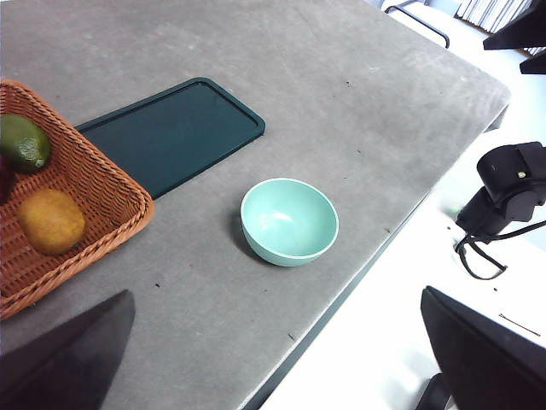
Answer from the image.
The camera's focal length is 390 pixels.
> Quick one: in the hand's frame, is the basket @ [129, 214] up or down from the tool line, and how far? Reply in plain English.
The gripper's vertical error to the basket @ [129, 214], expressed in its own frame, is 9.0 cm down.
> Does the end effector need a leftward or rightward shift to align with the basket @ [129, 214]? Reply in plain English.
That's left.
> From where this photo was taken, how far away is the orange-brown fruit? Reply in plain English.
Close to 39.3 cm.
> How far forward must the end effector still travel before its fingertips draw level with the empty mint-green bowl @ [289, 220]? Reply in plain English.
37.4 cm along the approach axis.
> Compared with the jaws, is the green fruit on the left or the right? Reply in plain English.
I'd say left.
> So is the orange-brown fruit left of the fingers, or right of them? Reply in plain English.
I'd say left.
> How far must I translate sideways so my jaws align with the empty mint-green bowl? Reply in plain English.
1.2 cm to the right or so.
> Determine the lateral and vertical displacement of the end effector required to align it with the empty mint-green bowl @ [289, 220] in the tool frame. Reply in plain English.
You'd move 1.2 cm to the right and 13.0 cm down.
